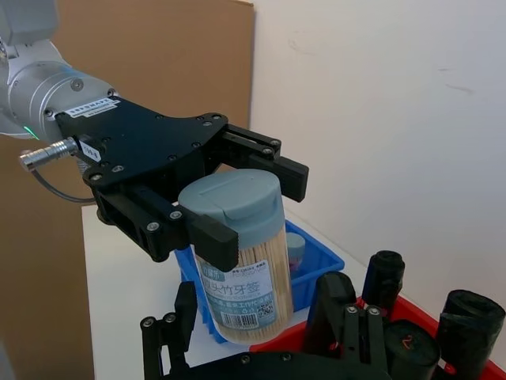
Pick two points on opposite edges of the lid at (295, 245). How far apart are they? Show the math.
Real span ≈ 4.5 cm
Opposite edges: (295, 233), (295, 258)
Span in the image = 258 - 233 = 25 px
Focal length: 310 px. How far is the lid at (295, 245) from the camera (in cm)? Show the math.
Distance = focal length × real span / span in the image = 310 × 4.5 / 25 = 55.8 cm
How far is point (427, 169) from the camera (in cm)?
47.6
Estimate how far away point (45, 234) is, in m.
0.737
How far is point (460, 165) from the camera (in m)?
0.433
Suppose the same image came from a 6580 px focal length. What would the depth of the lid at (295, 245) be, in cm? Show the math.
Distance = focal length × real span / span in the image = 6580 × 4.5 / 25 = 1184.4 cm
